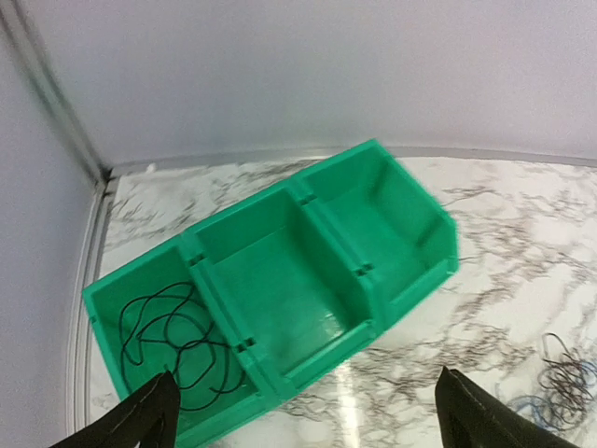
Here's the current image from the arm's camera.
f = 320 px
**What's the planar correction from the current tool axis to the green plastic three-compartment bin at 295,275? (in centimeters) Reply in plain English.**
Aligning the claw with the green plastic three-compartment bin at 295,275 in gripper coordinates takes 1.2cm left and 10.5cm down.

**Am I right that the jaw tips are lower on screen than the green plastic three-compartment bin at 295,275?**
Yes.

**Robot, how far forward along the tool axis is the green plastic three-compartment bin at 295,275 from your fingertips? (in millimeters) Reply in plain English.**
Depth-wise, along the approach, the green plastic three-compartment bin at 295,275 lies in front of the fingers by 235mm.

